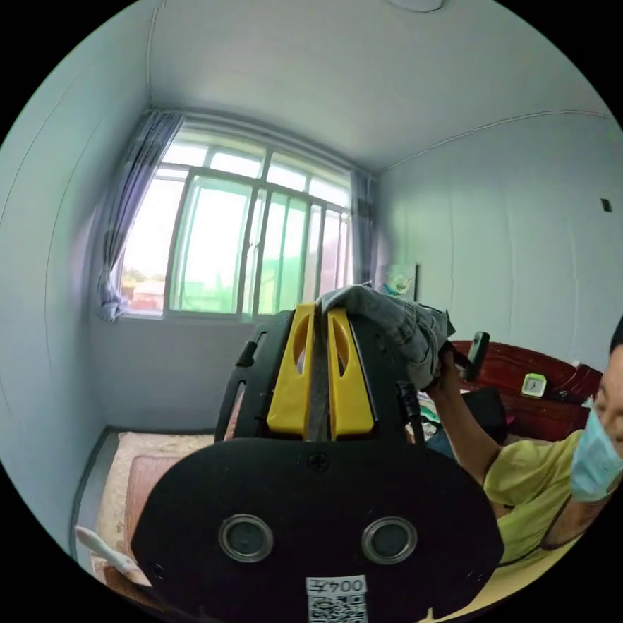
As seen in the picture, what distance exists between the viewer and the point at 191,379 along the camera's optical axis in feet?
5.462

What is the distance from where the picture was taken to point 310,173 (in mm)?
2274

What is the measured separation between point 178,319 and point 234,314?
573mm

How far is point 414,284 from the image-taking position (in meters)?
2.153

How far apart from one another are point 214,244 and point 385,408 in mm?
2154

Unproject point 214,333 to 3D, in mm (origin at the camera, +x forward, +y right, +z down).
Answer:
(1816, -946, 215)

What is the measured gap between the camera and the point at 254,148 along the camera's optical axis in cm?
181.0

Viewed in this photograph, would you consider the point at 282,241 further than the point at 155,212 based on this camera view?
Yes

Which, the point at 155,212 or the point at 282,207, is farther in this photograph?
the point at 282,207

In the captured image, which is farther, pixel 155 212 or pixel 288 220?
pixel 288 220

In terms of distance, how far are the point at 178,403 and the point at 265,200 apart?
234.2 cm

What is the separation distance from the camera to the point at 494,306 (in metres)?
1.404

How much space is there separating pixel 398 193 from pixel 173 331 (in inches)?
122.91

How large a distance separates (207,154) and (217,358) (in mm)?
2210

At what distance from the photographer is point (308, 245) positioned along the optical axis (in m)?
2.395

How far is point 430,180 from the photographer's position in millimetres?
1857

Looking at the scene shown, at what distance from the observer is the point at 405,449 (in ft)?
0.156

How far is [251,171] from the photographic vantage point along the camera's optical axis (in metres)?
1.896

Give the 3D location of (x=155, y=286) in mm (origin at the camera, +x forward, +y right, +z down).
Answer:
(1560, -1495, -227)

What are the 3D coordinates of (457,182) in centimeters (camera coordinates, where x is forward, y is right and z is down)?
(157.9, 164.2, -145.3)

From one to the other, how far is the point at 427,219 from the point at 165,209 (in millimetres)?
2886
